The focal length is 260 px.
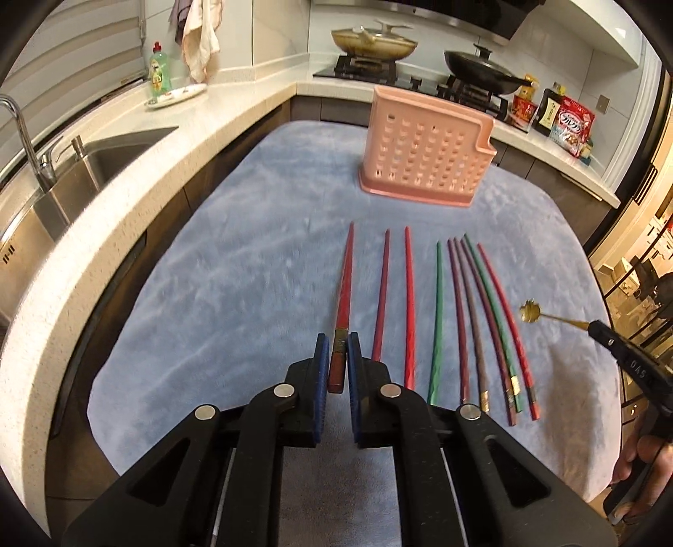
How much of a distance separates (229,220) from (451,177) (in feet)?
1.008

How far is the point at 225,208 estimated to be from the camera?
31.3 cm

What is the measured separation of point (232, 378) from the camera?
0.193 meters

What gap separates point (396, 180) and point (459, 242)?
0.122 m

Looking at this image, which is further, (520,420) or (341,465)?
(520,420)

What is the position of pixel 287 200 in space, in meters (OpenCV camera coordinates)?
(-0.066, -0.096, 0.331)

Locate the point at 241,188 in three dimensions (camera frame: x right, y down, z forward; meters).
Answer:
(-0.138, -0.121, 0.340)

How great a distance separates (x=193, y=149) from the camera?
311 mm

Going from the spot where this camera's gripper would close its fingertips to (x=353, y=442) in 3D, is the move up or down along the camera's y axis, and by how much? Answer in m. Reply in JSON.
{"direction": "down", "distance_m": 0.099}

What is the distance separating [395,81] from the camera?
702mm

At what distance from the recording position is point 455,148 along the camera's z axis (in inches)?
11.29

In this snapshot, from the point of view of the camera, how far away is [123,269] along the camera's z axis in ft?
0.758

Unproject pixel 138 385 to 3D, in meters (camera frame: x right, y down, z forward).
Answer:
(-0.181, 0.102, 0.167)

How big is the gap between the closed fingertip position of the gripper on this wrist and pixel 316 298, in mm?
119

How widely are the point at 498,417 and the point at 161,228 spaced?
1.521 ft

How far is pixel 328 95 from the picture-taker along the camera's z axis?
61.9 cm

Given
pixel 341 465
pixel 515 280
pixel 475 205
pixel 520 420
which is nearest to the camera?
pixel 341 465

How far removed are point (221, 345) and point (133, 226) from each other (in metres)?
0.186

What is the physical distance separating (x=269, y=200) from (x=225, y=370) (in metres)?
0.223

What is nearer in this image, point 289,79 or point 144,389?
point 144,389

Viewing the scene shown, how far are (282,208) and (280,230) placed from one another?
4.2 cm

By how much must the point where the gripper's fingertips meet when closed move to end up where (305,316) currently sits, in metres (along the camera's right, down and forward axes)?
(-0.029, 0.005, 0.104)

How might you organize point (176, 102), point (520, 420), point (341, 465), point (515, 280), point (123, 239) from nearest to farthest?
point (341, 465) → point (520, 420) → point (123, 239) → point (515, 280) → point (176, 102)

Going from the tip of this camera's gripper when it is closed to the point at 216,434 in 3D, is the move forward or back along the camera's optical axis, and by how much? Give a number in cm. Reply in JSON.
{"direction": "back", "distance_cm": 7.2}

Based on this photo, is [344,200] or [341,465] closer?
[341,465]

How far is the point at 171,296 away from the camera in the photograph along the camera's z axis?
0.228 m

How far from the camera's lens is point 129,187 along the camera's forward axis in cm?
24.9
